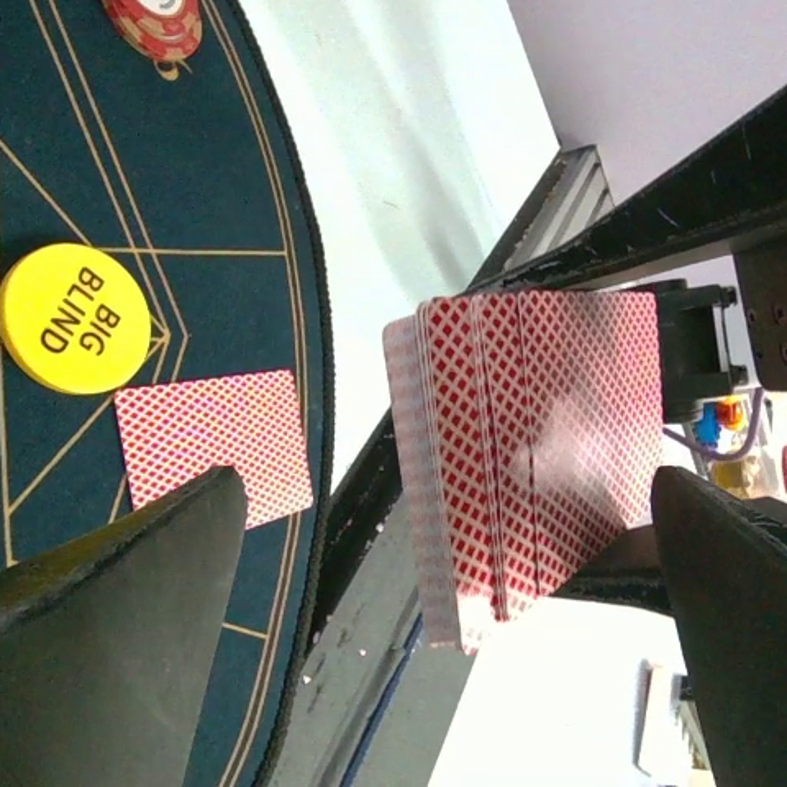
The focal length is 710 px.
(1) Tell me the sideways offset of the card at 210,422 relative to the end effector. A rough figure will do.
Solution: 9 cm left
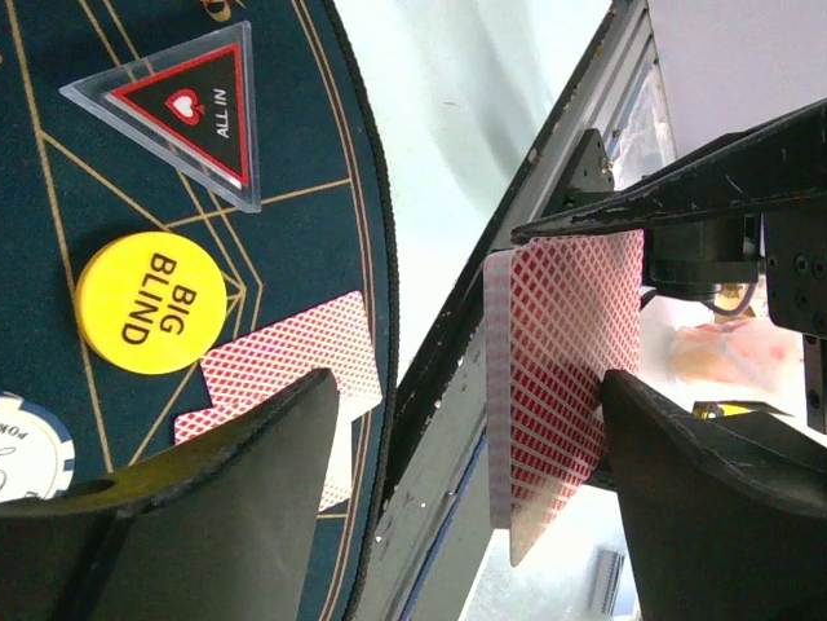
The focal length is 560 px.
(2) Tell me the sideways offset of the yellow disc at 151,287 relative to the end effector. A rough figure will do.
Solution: 11 cm left
